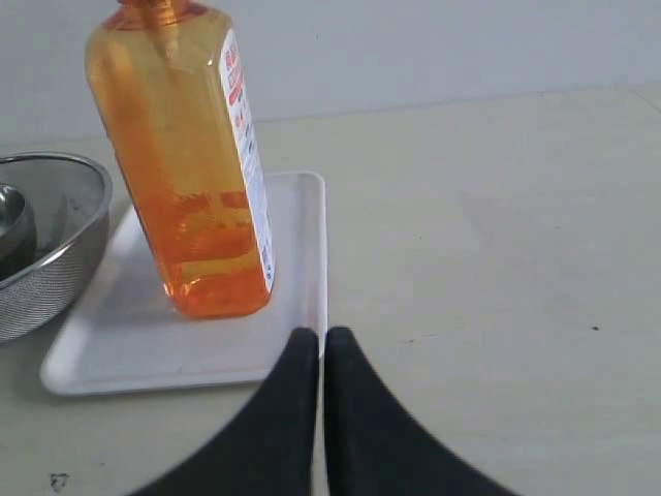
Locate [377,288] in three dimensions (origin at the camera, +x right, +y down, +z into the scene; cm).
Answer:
(3.7, 4.7, 38.3)

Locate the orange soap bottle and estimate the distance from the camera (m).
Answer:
[191,166], 0.307 m

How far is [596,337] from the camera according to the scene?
327 mm

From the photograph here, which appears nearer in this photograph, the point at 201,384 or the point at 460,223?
the point at 201,384

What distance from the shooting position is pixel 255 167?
0.35 meters

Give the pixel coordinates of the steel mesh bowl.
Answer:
(46, 243)

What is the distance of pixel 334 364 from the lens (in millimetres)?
96

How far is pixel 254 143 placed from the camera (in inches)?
13.95

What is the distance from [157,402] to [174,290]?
0.250ft

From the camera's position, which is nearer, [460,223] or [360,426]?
[360,426]

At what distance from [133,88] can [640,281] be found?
0.35 metres

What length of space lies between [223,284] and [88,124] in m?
0.42

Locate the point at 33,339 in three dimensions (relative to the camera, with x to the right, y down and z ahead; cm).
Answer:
(-21.7, 8.3, 37.9)

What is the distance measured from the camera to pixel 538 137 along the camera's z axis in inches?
21.64

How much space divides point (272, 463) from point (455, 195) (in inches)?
17.04

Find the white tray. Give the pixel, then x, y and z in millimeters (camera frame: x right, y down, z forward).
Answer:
(156, 352), at (-120, 88, 355)

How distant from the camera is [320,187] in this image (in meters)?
0.50

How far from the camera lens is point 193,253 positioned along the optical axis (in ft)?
1.13

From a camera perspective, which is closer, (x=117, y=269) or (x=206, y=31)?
(x=206, y=31)

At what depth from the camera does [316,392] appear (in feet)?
0.30
